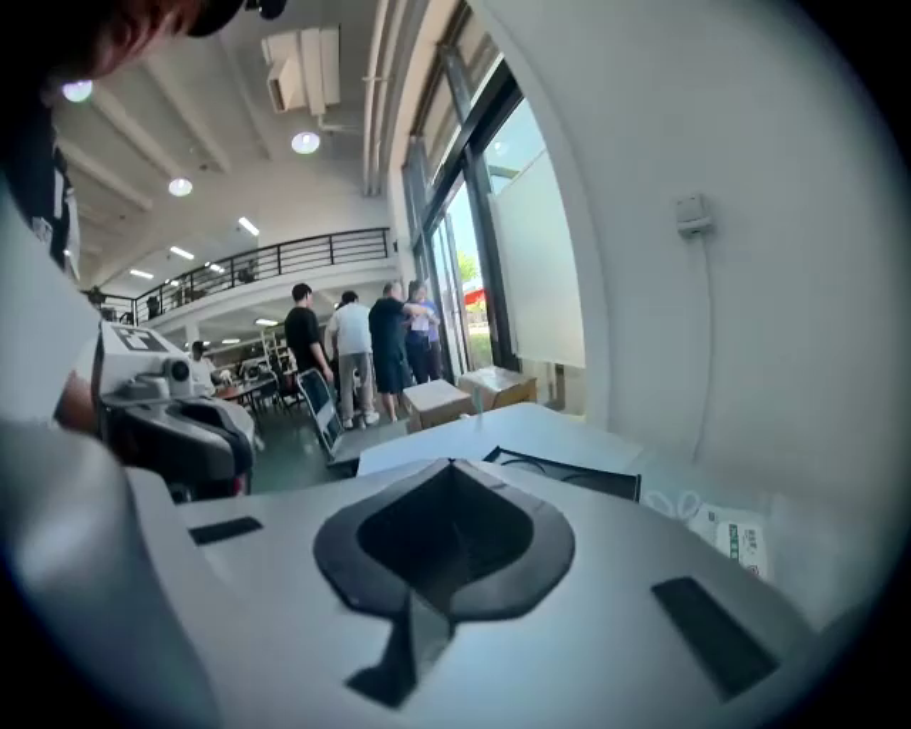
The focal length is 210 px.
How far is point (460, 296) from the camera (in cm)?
235.8
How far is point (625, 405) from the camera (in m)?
0.552
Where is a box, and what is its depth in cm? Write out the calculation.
Pixel: (434, 403)
Edges: (410, 410), (465, 394)
Size in the image = sqrt((465 - 410)^2 + (410 - 394)^2) = 57 px
Actual size: about 29.4 cm
Depth = focal length * actual size / size in the image = 210 * 29.4 / 57 = 108.3 cm
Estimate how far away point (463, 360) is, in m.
2.502
